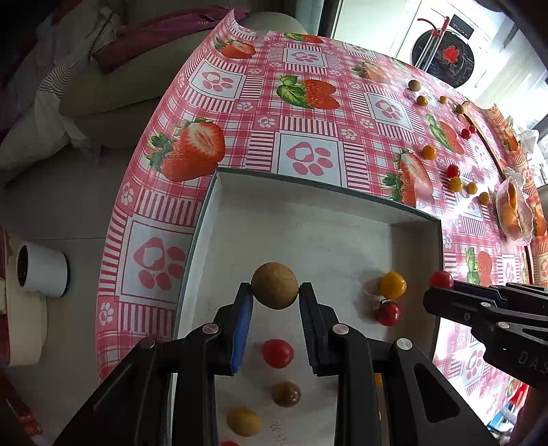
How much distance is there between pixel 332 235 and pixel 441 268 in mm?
110

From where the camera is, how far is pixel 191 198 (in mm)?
185

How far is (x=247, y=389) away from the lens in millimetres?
139

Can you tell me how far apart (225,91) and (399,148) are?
24.0cm

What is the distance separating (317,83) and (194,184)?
234 mm

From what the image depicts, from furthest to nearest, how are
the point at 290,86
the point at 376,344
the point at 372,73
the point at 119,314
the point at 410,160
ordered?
the point at 372,73
the point at 290,86
the point at 410,160
the point at 119,314
the point at 376,344

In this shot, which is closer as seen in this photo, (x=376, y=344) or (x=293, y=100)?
(x=376, y=344)

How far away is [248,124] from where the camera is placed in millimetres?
218

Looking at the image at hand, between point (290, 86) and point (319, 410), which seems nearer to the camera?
point (319, 410)

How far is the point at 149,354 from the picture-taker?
0.199 feet

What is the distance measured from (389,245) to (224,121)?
8.83 inches

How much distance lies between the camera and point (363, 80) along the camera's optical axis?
267 mm

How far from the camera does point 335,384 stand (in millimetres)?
143

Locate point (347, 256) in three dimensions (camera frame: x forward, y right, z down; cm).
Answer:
(17.8, 6.3, 1.9)

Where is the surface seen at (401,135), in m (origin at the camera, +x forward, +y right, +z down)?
(0.231, 0.174, -0.137)

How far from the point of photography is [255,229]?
180mm

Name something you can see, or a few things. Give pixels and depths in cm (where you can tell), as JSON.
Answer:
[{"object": "white cup", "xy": [42, 269]}, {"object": "yellow tomato", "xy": [392, 284], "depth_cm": 15.3}, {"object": "red tomato", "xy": [277, 353], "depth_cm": 13.4}, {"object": "white tray", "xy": [308, 219], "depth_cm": 18.5}, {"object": "round brown fruit", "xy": [274, 285], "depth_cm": 10.8}]

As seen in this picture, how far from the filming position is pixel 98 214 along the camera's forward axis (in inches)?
29.16
